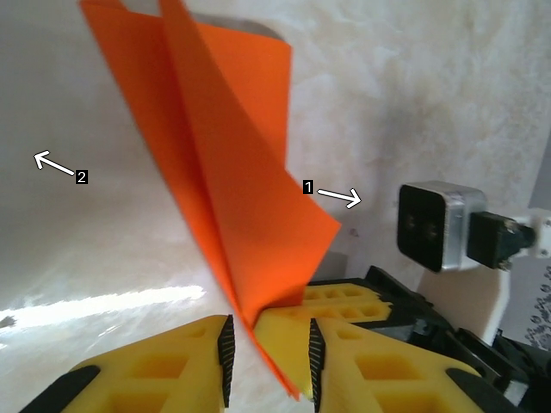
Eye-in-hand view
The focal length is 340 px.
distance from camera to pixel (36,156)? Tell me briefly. Approximately 98 mm.
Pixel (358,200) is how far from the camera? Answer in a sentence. That's 214 mm.
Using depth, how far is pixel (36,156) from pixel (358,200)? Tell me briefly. Close to 170 mm.
